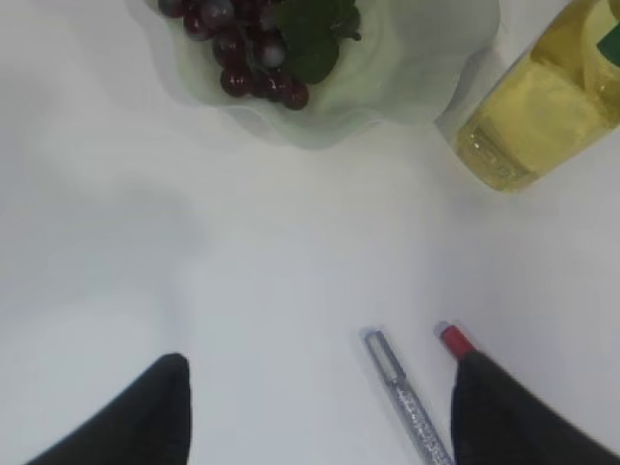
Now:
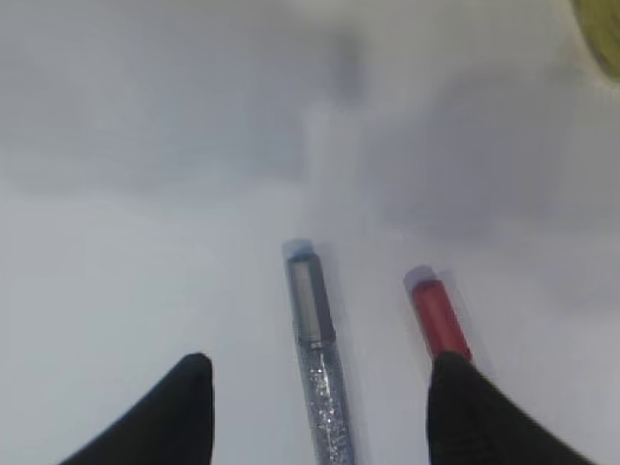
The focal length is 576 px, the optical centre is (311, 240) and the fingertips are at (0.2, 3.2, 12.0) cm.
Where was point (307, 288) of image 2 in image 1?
[380, 350]
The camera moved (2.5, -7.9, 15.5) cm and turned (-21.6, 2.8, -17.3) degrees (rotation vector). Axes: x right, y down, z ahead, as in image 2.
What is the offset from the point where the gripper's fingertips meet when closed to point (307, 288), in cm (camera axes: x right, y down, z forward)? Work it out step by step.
In image 1: (380, 350)
Lens distortion: small
Without the rotation = (380, 350) rotated by (21.6, -2.8, 17.3) degrees = (349, 145)
Parallax in y = 145 - 288 = -143 px
Pixels from centre = 145 - 240 = -95 px
Depth = (focal length * move down - pixels from centre * move ahead) / parallax = (576 * (-7.9) - (-95) * 15.5) / (-143) = (-4550.4 - (-1472.5)) / (-143) = -3077.9 / (-143) = 21.5 cm
Right of the camera = (x - centre x) * depth / focal length = (307 - 311) * 21.5 / 576 = -0.1 cm
Down from the camera = (y - centre y) * depth / focal length = (288 - 240) * 21.5 / 576 = 1.8 cm
From the fingertips = (right, down, depth) - fingertips = (-0.1, 1.8, 21.5) - (0.2, 3.2, 12.0) = (-0.3, -1.4, 9.5) cm
If I closed now, would that point be between the fingertips? no
